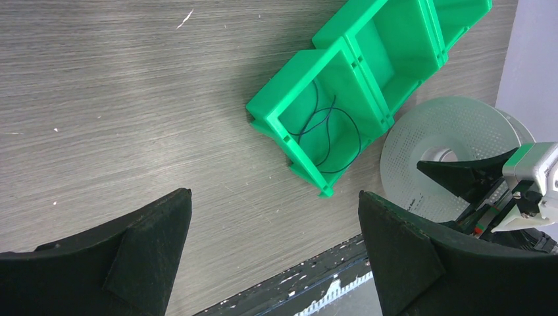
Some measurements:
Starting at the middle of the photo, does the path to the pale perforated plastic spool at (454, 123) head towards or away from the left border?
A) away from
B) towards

A) away from

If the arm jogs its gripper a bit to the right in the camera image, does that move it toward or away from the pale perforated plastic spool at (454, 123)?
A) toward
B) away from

A) toward

